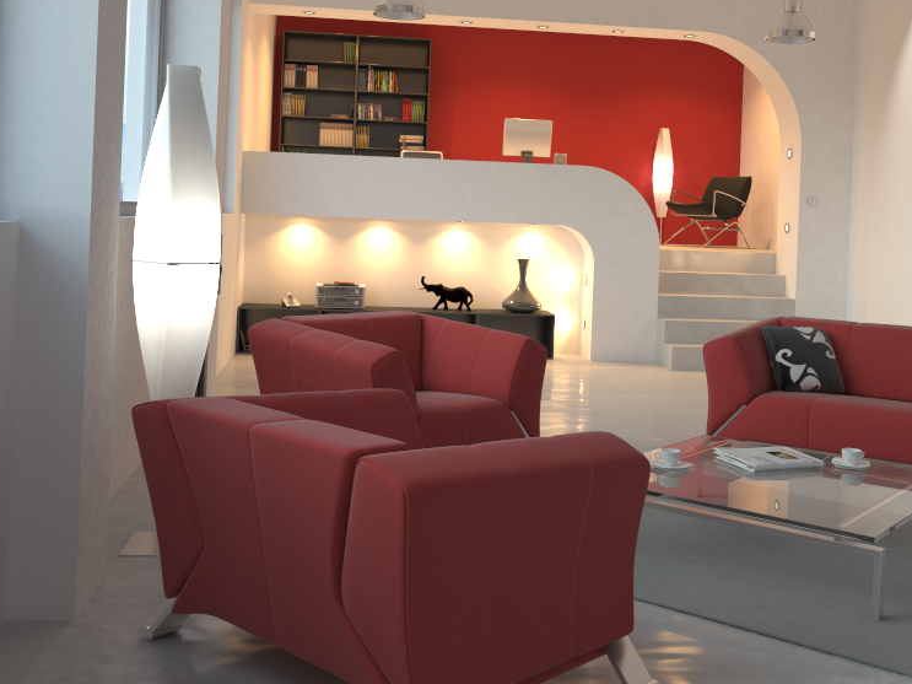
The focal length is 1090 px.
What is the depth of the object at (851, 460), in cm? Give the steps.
Edges: (831, 458), (870, 464)
Actual span ≈ 16.2 cm
Apparent span = √((870 - 831)² + (464 - 458)²) = 39 px
Depth = focal length · actual span / apparent span = 1090 · 16.2 / 39 = 452.8 cm
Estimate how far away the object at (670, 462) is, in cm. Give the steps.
Edges: (650, 467), (692, 464)
Actual span ≈ 16.7 cm
Apparent span = √((692 - 650)² + (467 - 464)²) = 42 px
Depth = focal length · actual span / apparent span = 1090 · 16.7 / 42 = 433.4 cm
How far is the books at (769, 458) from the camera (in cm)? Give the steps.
Edges: (718, 460), (815, 457)
Actual span ≈ 40.2 cm
Apparent span = √((815 - 718)² + (460 - 457)²) = 97 px
Depth = focal length · actual span / apparent span = 1090 · 40.2 / 97 = 451.7 cm
